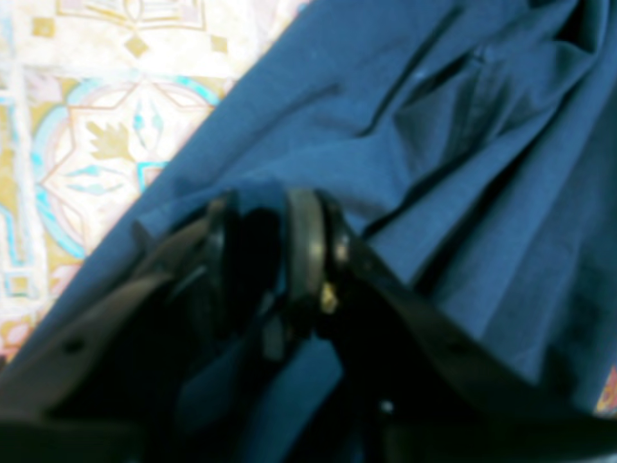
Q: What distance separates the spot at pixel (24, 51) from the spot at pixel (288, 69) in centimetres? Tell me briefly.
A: It comes to 10.6 centimetres.
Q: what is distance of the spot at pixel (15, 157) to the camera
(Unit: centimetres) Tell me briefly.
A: It's 12.5 centimetres away.
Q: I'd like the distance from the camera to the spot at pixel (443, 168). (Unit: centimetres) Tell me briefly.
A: It's 15.6 centimetres away.
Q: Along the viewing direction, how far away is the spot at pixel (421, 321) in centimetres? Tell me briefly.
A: 7.0 centimetres from the camera.
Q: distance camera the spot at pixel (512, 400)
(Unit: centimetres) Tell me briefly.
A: 5.4 centimetres, roughly.
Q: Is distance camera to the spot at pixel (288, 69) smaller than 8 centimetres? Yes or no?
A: no
